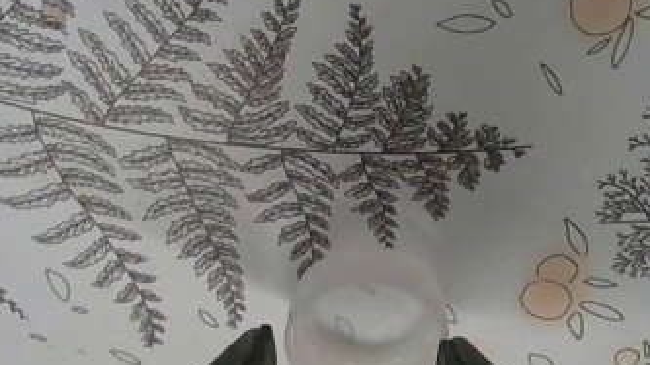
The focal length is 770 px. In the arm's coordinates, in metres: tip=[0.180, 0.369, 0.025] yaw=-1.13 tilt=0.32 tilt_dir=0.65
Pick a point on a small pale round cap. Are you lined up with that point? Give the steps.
Small pale round cap: pixel (360, 340)
Spot straight below the gripper: (359, 305)
Gap right in the picture ≈ 0.000 m
Gap up in the picture ≈ -0.010 m
Picture right, in the arm's axes = (cos(yaw), sin(yaw)) = (cos(-1.13), sin(-1.13)) = (0.427, -0.904)
Picture up, in the arm's axes = (-sin(yaw), cos(yaw)) = (0.904, 0.427)
Move = gap right × picture right + gap up × picture up = 0.000 × (0.427, -0.904) + (-0.010) × (0.904, 0.427) = (-0.009, -0.004) m
Target = tip + move = (0.180, 0.369) + (-0.009, -0.004) = (0.171, 0.365) m
Distance to move = √((-0.009)² + (-0.004)²) = 0.010 m
Lined up (within 0.02 m)? 0.010 < 0.02, so yes
